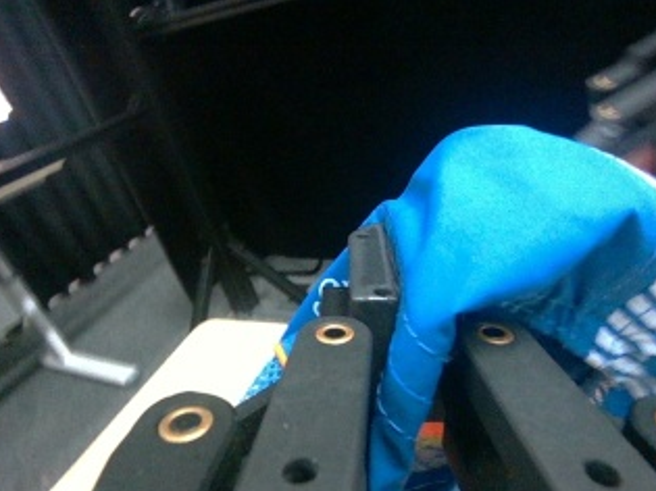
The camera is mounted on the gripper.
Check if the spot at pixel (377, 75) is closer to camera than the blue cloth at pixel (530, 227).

No.

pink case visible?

No.

